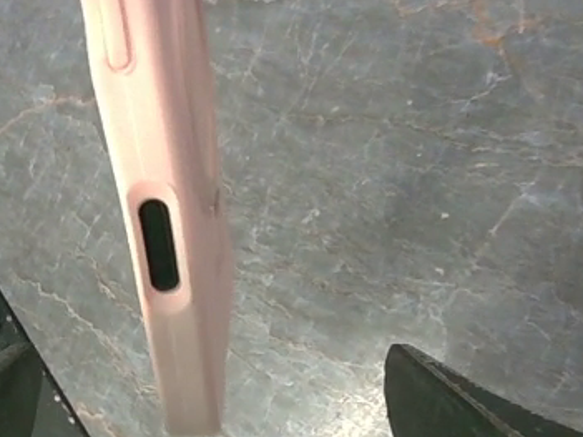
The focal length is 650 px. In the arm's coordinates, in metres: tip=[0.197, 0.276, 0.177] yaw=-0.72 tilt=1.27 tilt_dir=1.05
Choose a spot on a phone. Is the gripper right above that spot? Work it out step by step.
Phone: pixel (143, 10)
Going straight down, the gripper lands at: (416, 425)
Gap right in the image ≈ 0.031 m, after correcting for the viewing angle (in raw pixels, the point is left of the landing spot)
Gap up in the image ≈ 0.038 m
Image right, in the arm's axes = (cos(yaw), sin(yaw)) = (cos(-0.72), sin(-0.72)) = (0.752, -0.659)
Image up, in the arm's axes = (-sin(yaw), cos(yaw)) = (0.659, 0.752)
Move = gap right × image right + gap up × image up = 0.031 × (0.752, -0.659) + 0.038 × (0.659, 0.752) = (0.048, 0.008) m
Target = tip + move = (0.197, 0.276) + (0.048, 0.008) = (0.245, 0.284) m
Distance to move = √(0.048² + 0.008²) = 0.049 m
Lined up (within 0.02 m)? 0.049 ≥ 0.02, so no
